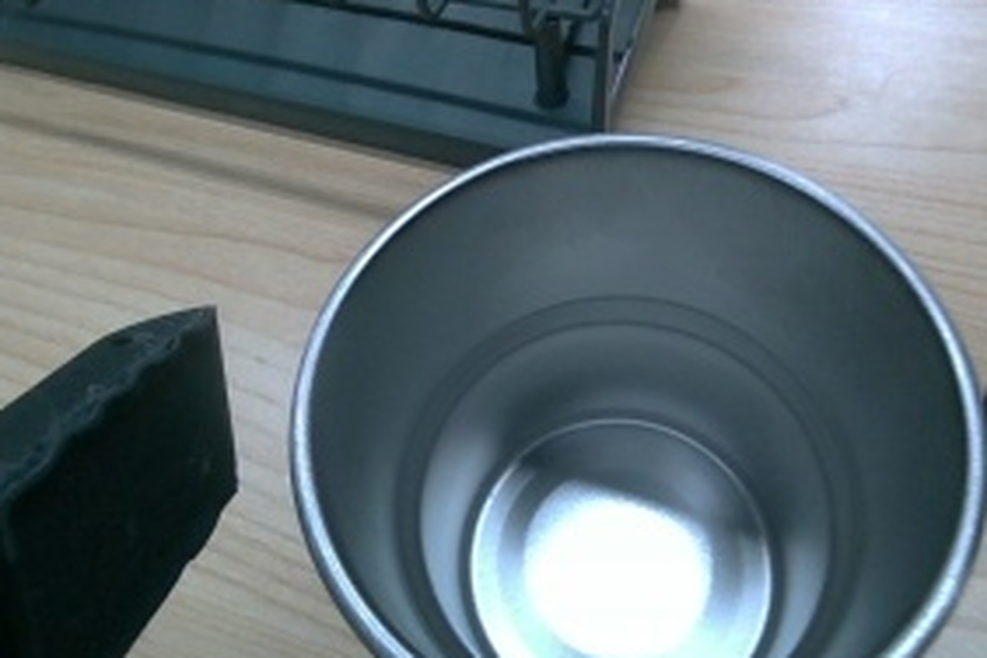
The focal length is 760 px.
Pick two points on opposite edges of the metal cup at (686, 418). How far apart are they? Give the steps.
Real size ≈ 6.8 cm
Opposite edges: (295, 418), (981, 418)
Apparent size = 981 − 295 = 686 px
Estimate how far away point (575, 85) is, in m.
0.206
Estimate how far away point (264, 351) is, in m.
0.194
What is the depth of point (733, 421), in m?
0.131
